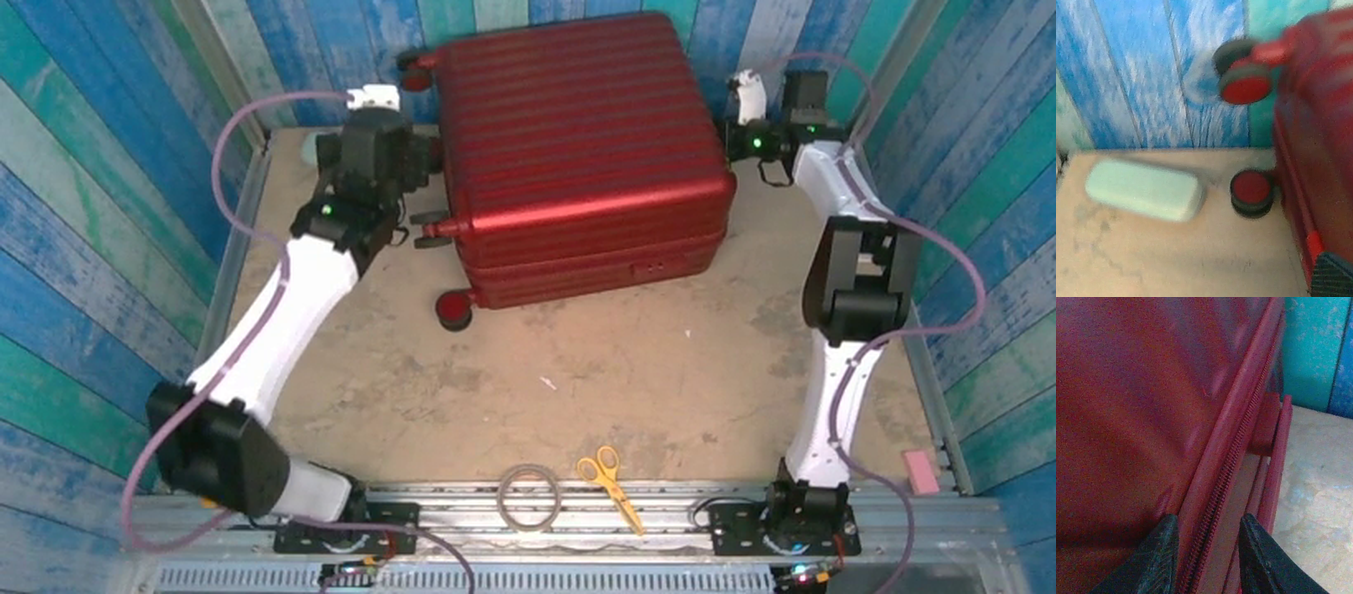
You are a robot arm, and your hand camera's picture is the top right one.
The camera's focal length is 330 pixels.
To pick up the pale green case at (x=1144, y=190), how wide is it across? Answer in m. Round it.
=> 0.08 m
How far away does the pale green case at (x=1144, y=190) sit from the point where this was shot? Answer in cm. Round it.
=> 46 cm
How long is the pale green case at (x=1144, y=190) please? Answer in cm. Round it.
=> 18 cm
